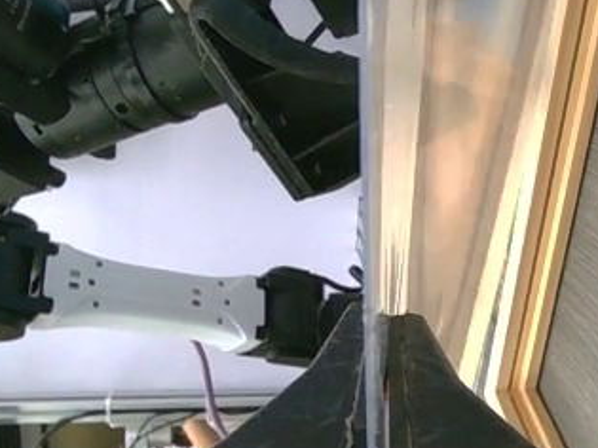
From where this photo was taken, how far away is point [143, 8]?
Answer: 14.8 inches.
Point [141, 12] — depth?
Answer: Around 14.8 inches.
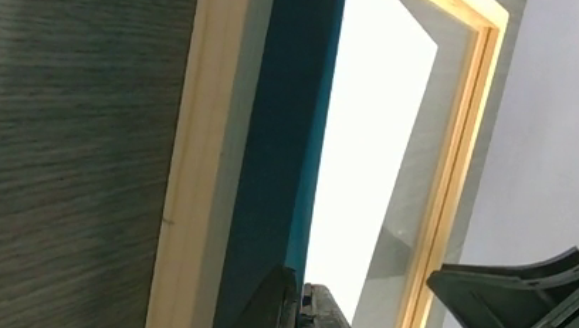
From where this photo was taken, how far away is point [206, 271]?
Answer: 8.8 inches.
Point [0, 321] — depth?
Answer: Around 6.8 inches.
